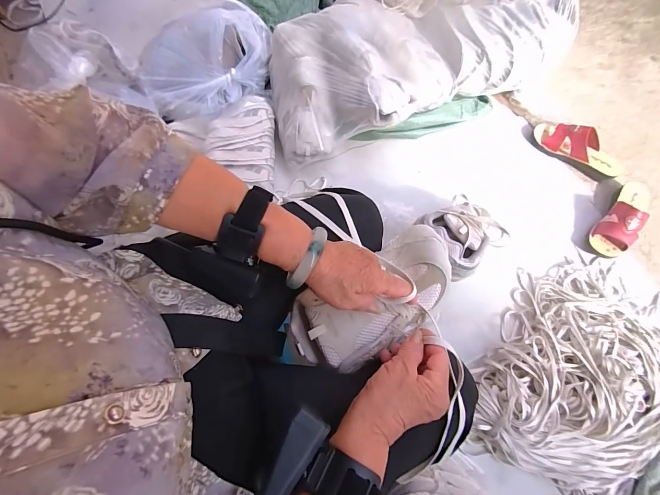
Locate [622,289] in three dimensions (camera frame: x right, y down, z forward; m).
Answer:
(0.701, 0.101, 0.772)

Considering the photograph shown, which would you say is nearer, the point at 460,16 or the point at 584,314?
the point at 584,314

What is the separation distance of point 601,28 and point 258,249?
1.42 metres

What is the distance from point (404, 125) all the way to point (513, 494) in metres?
0.88

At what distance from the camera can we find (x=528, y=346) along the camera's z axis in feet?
2.29

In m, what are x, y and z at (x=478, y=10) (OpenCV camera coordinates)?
(0.391, -0.624, 0.848)

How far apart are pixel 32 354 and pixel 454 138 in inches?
38.94

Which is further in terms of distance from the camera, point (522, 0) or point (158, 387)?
point (522, 0)

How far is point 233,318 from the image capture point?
338 mm

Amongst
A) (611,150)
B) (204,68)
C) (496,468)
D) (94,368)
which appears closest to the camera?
(94,368)

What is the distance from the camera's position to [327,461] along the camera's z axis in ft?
0.83

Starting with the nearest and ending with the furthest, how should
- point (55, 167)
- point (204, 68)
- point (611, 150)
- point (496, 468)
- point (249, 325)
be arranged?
point (55, 167), point (249, 325), point (496, 468), point (204, 68), point (611, 150)

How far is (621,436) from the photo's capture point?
2.022ft

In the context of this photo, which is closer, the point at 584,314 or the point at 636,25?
the point at 584,314

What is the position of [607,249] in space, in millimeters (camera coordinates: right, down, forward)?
(672, 4, 780)

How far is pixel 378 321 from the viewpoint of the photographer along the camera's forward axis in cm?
36.9

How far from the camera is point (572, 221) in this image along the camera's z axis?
32.84 inches

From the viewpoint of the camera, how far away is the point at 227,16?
2.343 ft

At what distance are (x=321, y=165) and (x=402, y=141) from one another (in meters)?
0.24

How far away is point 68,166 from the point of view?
21.3 centimetres

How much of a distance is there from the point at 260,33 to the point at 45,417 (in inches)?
36.71

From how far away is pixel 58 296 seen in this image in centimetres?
17.7

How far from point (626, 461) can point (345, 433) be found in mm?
691
